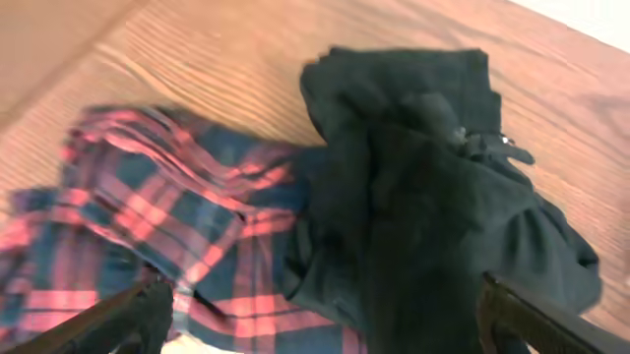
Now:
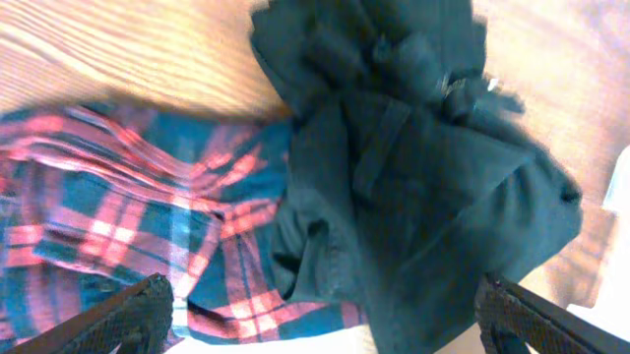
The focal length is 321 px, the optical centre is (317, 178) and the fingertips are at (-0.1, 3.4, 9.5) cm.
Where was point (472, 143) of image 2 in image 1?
[482, 173]
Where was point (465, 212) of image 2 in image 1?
[474, 238]
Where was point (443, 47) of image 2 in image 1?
[462, 112]
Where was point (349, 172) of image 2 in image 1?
[368, 187]
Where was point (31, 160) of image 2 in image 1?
[101, 140]
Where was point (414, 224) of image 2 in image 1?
[422, 235]
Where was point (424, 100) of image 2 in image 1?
[443, 141]
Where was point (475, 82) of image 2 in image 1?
[490, 136]
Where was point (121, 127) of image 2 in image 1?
[180, 128]
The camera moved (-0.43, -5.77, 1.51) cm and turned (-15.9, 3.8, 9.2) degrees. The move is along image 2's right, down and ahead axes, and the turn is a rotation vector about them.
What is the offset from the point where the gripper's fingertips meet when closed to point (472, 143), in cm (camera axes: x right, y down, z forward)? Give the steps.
Match in image 1: (482, 173)
Lens distortion: small
Without the rotation = (482, 173) rotated by (15.9, -3.8, -9.2) degrees = (454, 57)
Shift in y = 57 - 143 = -86 px
Pixels from centre = 57 - 178 = -121 px
Depth = (focal length * move down - pixels from centre * move ahead) / shift = (321 * (-5.77) - (-121) * 1.51) / (-86) = (-1852.17 - (-182.71)) / (-86) = -1669.46 / (-86) = 19.4 cm
Right of the camera: about 9.5 cm
Down from the camera: about -2.2 cm
From the fingertips = (right, down, depth) - fingertips = (9.5, -2.2, 19.4) - (-0.1, 3.4, 9.5) = (9.6, -5.6, 9.9) cm
Between the fingers? no
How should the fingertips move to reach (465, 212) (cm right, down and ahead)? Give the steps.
Match in image 1: (474, 238)
Lens distortion: small
Without the rotation = (474, 238) rotated by (15.9, -3.8, -9.2) degrees = (448, 125)
Shift in y = 125 - 212 = -87 px
Pixels from centre = 125 - 178 = -53 px
Depth = (focal length * move down - pixels from centre * move ahead) / shift = (321 * (-5.77) - (-53) * 1.51) / (-87) = (-1852.17 - (-80.03)) / (-87) = -1772.14 / (-87) = 20.4 cm
Right of the camera = (x - centre x) * depth / focal length = (465 - 317) * 20.4 / 321 = 9.4 cm
Down from the camera = (y - centre y) * depth / focal length = (212 - 178) * 20.4 / 321 = 2.2 cm
From the fingertips = (right, down, depth) - fingertips = (9.4, 2.2, 20.4) - (-0.1, 3.4, 9.5) = (9.5, -1.2, 10.9) cm
Between the fingers? no
